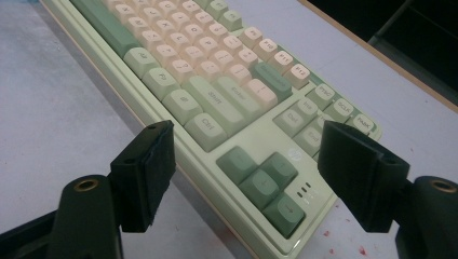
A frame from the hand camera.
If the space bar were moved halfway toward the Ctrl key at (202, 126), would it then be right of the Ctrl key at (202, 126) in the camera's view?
No

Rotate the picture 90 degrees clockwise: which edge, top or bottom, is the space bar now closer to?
Top

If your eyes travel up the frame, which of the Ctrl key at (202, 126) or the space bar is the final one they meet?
The space bar

